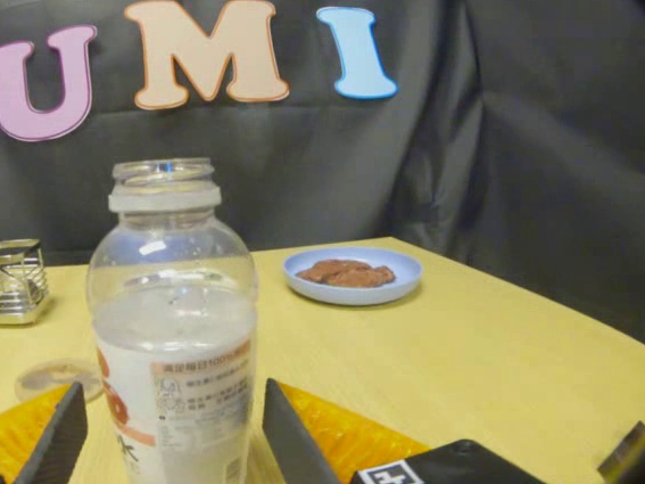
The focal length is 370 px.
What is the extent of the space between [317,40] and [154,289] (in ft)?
2.763

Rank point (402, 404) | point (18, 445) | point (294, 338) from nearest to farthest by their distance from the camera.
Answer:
point (18, 445)
point (402, 404)
point (294, 338)

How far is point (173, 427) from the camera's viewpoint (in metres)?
0.107

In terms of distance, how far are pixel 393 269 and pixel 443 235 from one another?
0.401 metres

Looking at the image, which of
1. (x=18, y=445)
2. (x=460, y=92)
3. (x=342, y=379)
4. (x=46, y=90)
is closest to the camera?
(x=18, y=445)

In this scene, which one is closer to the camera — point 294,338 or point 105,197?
point 294,338

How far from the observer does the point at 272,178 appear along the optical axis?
0.773m

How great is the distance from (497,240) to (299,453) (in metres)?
0.918

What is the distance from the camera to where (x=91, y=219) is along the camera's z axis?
2.207 ft

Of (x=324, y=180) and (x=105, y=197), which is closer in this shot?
(x=105, y=197)

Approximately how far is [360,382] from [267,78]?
2.291 feet

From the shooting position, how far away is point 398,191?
845 millimetres

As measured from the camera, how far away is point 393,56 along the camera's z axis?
2.616 feet

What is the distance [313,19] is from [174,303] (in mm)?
879

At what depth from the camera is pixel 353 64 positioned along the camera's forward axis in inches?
30.49

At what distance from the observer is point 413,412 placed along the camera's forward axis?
0.808ft

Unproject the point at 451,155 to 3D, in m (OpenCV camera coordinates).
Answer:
(0.327, -0.228, 0.850)

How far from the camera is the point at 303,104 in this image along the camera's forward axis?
2.499ft

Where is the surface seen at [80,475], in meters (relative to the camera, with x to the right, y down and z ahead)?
(-0.122, 0.161, 0.142)

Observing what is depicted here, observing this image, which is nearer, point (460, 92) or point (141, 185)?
point (141, 185)

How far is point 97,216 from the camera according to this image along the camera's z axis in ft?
2.215

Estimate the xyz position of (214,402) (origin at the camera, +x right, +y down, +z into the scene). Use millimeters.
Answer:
(-32, 62, 111)

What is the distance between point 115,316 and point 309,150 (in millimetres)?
730
